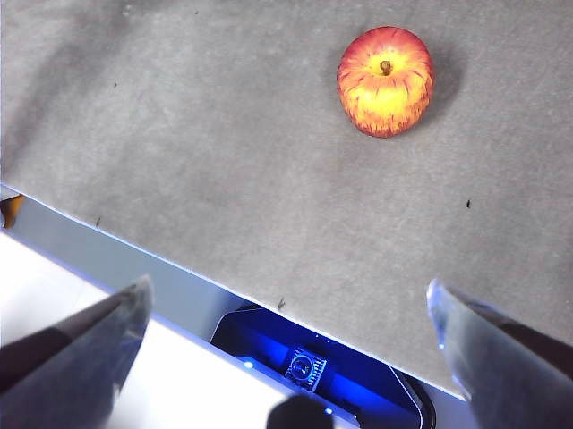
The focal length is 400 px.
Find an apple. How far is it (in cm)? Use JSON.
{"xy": [385, 76], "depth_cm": 28.1}
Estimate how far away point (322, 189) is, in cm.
34.2
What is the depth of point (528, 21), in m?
0.318
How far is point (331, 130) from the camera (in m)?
0.353
